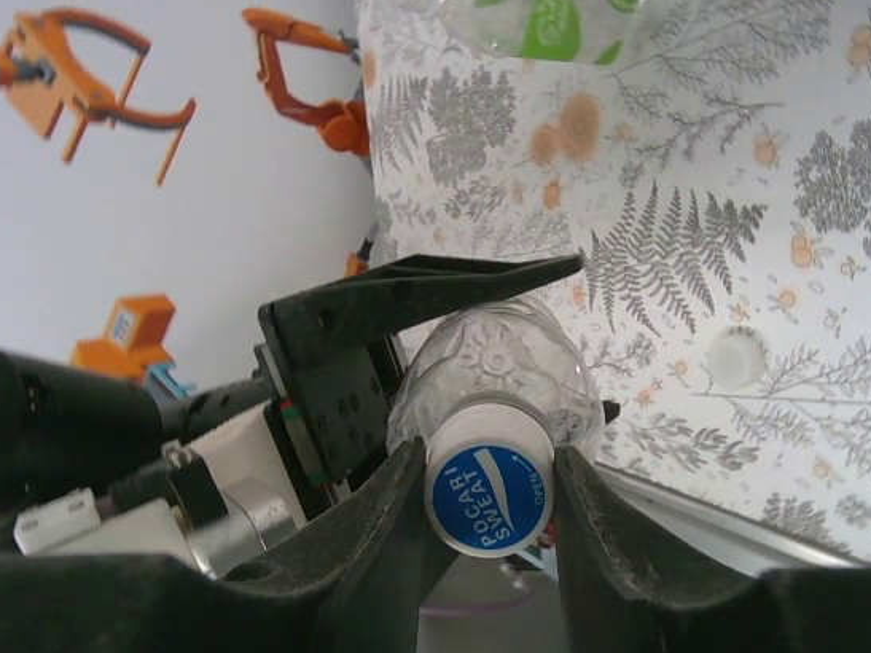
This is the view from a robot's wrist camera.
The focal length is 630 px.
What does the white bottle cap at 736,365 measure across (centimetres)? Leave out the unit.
3.6

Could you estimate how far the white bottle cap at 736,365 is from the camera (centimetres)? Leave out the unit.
37.8

